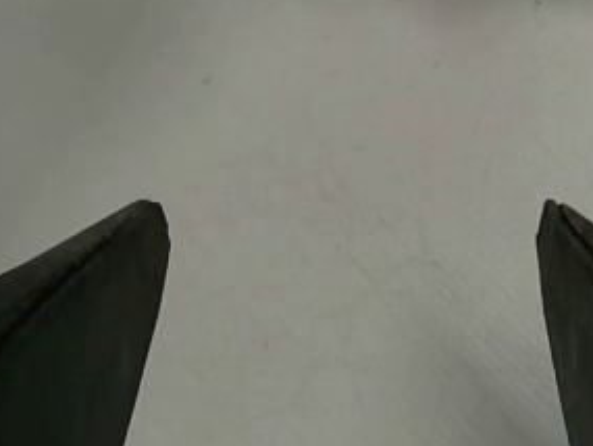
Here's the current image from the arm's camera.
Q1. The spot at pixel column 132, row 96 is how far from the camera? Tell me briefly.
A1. 48.3 cm from the camera.

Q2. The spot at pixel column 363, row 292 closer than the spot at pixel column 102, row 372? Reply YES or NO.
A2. NO.

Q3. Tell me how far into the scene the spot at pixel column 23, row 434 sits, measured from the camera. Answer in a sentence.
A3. It's roughly 9.9 cm from the lens.

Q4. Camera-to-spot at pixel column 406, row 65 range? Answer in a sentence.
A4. Its depth is about 37.5 cm.

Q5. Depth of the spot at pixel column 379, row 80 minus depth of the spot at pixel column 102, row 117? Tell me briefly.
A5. Close to -11.3 cm.

